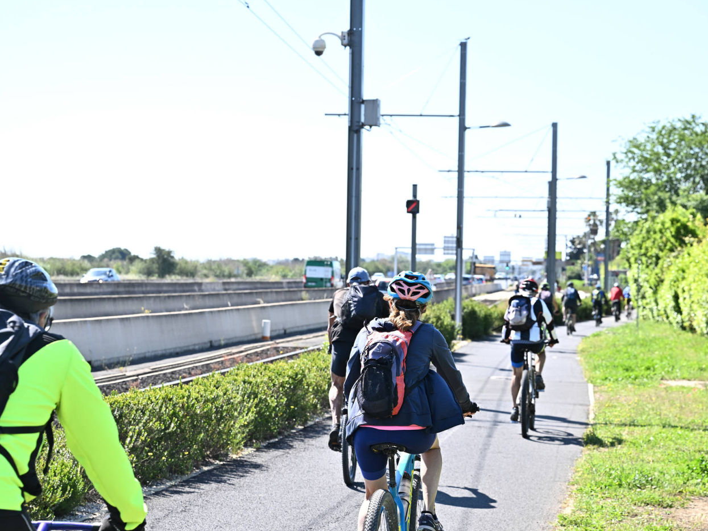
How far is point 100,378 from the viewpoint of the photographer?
1429cm

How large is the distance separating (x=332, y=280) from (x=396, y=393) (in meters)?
57.8

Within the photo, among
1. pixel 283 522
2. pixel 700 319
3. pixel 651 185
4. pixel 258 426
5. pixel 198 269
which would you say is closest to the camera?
pixel 283 522

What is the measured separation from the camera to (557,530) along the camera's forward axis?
6271 millimetres

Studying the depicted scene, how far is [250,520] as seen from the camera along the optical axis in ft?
20.6

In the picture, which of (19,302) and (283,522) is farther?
(283,522)

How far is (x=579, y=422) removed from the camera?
11.6m

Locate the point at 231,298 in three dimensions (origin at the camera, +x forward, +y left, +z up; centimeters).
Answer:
(3660, 519, -138)

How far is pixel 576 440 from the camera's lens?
10195 millimetres

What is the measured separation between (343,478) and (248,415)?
163cm

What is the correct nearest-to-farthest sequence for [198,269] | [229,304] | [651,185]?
[229,304] → [651,185] → [198,269]

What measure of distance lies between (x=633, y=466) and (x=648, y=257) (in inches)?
1218

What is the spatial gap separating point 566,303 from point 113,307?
1573 cm

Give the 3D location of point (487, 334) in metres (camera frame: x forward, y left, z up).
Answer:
(30.21, -4.64, -2.39)

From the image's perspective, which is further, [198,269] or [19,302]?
[198,269]

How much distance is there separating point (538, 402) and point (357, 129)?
510 cm

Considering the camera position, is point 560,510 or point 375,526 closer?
point 375,526

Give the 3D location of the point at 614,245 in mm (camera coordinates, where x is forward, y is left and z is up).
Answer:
(66896, -20087, 1552)

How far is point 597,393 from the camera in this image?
48.5ft

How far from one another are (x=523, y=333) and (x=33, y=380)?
28.2 ft

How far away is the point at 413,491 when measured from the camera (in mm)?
4444

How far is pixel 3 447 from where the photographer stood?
2.32m

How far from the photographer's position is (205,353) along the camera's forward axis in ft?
65.8
